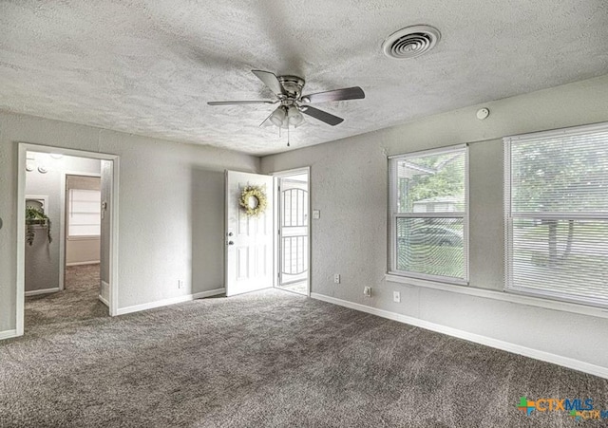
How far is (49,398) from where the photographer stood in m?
2.16

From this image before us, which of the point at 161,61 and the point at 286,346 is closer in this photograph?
the point at 161,61

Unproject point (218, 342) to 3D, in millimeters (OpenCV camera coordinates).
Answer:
(-864, 1303, 3104)

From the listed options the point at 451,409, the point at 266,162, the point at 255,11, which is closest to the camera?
the point at 255,11

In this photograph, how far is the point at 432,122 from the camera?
3445mm

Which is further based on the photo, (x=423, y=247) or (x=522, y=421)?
(x=423, y=247)

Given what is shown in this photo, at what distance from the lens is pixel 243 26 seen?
181 cm

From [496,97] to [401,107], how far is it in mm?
856

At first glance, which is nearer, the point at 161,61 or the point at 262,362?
the point at 161,61

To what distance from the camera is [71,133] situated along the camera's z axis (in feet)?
11.9

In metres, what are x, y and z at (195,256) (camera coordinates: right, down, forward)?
(-1.70, 0.67, 4.79)

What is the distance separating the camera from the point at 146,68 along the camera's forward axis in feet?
7.64

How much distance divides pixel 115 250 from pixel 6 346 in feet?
4.45

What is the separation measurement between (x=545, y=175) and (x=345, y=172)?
227 centimetres

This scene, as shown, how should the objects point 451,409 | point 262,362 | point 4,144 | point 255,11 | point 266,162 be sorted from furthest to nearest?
point 266,162, point 4,144, point 262,362, point 451,409, point 255,11

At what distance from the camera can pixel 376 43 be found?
78.8 inches

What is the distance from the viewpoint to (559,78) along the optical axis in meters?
2.49

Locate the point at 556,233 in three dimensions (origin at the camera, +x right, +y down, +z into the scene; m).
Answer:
(2.21, 0.17, 2.68)

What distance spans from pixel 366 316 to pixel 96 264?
24.7 feet

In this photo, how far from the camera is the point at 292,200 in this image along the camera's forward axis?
19.1ft

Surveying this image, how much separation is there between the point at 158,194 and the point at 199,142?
983 millimetres

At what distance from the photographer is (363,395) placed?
2.19 m

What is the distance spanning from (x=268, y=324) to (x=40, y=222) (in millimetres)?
4503
